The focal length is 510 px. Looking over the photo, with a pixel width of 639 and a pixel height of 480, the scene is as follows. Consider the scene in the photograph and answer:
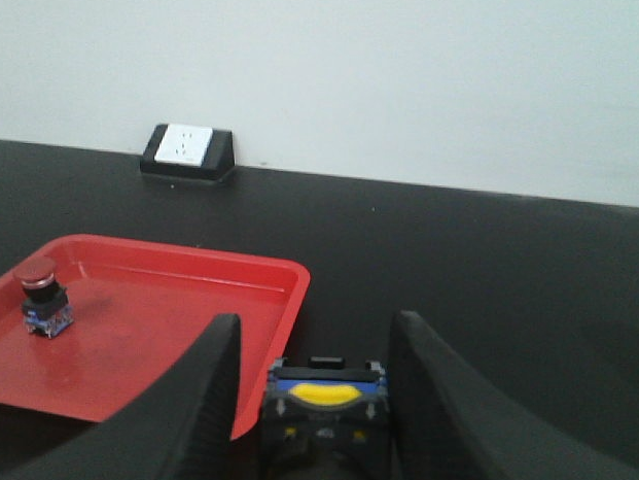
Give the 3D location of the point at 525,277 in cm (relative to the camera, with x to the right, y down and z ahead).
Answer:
(26.6, 4.8, 66.5)

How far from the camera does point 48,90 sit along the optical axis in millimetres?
979

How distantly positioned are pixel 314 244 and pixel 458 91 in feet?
1.193

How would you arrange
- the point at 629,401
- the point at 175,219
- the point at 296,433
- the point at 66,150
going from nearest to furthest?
the point at 296,433
the point at 629,401
the point at 175,219
the point at 66,150

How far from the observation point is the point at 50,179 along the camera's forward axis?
88.1 centimetres

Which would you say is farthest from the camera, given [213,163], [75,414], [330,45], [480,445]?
[213,163]

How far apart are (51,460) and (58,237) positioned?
0.729 metres

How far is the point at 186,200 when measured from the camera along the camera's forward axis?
0.830 metres

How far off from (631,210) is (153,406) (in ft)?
3.111

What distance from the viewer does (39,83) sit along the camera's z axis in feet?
3.205

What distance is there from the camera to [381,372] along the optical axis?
0.131 meters

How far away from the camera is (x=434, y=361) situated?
0.310 ft

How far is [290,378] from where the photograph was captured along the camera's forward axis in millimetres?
122

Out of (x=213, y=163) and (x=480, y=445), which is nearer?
(x=480, y=445)

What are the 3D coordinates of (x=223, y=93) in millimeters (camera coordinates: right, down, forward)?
(-173, -266, 913)

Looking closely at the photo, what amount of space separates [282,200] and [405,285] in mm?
294

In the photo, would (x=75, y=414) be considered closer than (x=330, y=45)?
Yes

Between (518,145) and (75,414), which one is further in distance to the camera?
(518,145)

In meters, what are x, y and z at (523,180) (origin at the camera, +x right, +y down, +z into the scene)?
(0.353, -0.103, 0.887)

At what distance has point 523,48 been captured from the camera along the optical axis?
2.576ft

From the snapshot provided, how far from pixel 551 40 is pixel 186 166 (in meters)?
0.622

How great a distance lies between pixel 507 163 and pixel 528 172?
39mm

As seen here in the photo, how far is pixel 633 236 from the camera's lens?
2.536ft
